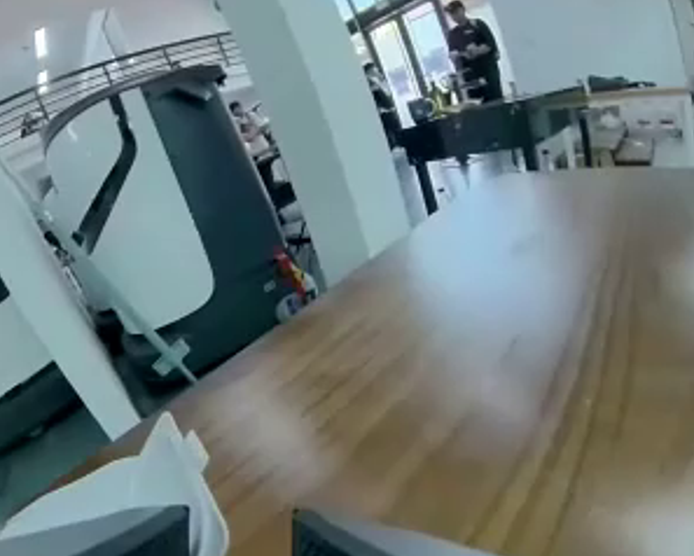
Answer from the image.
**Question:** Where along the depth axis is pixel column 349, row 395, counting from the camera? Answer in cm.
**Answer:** 24.5 cm

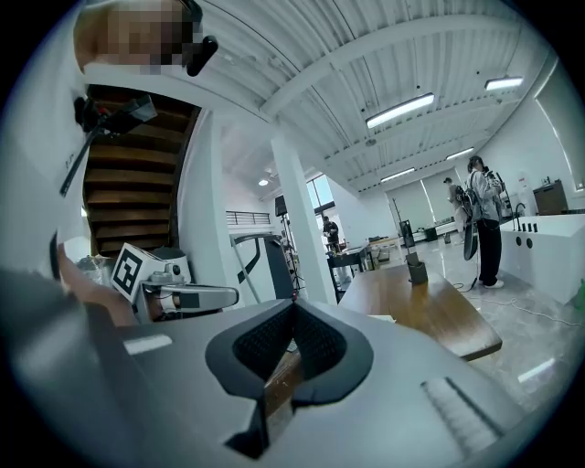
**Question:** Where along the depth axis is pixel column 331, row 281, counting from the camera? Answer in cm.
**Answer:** 149.3 cm

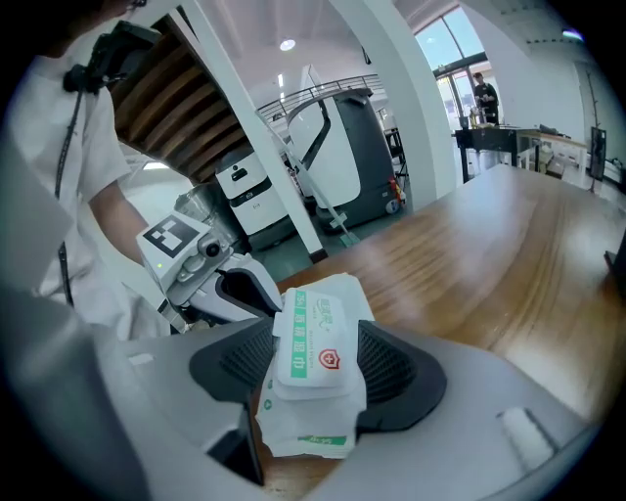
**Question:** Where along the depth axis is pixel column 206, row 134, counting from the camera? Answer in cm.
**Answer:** 140.7 cm

